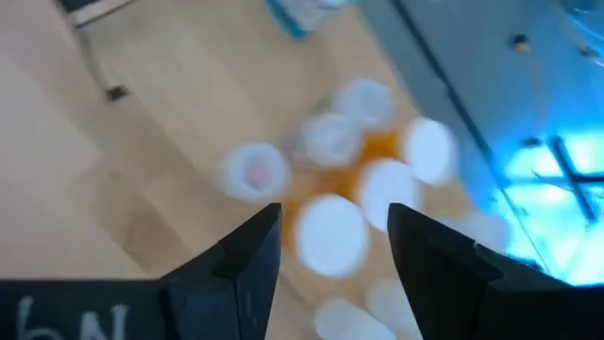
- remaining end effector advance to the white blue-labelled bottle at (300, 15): 5.6 inches
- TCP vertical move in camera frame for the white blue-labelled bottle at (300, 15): up
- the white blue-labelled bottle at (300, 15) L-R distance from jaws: 0.5 inches to the left
